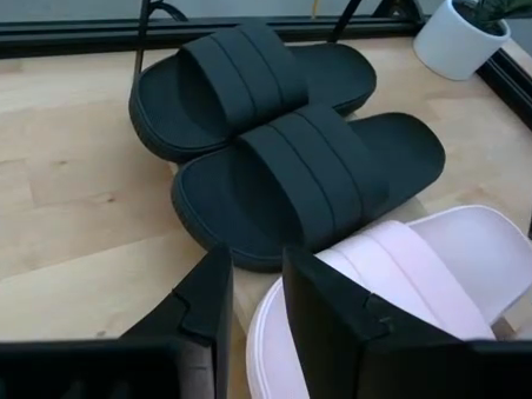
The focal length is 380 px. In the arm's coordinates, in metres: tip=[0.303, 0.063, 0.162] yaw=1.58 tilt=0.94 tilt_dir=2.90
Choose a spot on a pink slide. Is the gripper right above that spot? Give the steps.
Pink slide: pixel (485, 265)
Going straight down, the gripper lands at: (153, 352)
Error right in the image: about 0.206 m
Error up in the image: about 0.051 m
Image right, in the arm's axes = (cos(yaw), sin(yaw)) = (cos(1.58), sin(1.58)) = (-0.009, 1.000)
Image up, in the arm's axes = (-sin(yaw), cos(yaw)) = (-1.000, -0.009)
Move = error right * image right + error up * image up = 0.206 * (-0.009, 1.000) + 0.051 * (-1.000, -0.009) = (-0.053, 0.206) m
New position = tip + move = (0.303, 0.063) + (-0.053, 0.206) = (0.250, 0.269) m
Distance to move = sqrt((-0.053)^2 + 0.206^2) = 0.213 m
Lined up (within 0.02 m)? 0.213 >= 0.02, so no
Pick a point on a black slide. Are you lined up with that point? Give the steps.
Black slide: pixel (237, 79)
Going straight down, the gripper lands at: (153, 352)
Error right in the image: about 0.026 m
Error up in the image: about 0.166 m
Image right, in the arm's axes = (cos(yaw), sin(yaw)) = (cos(1.58), sin(1.58)) = (-0.009, 1.000)
Image up, in the arm's axes = (-sin(yaw), cos(yaw)) = (-1.000, -0.009)
Move = error right * image right + error up * image up = 0.026 * (-0.009, 1.000) + 0.166 * (-1.000, -0.009) = (-0.166, 0.025) m
New position = tip + move = (0.303, 0.063) + (-0.166, 0.025) = (0.137, 0.088) m
Distance to move = sqrt((-0.166)^2 + 0.025^2) = 0.168 m
Lined up (within 0.02 m)? 0.168 >= 0.02, so no
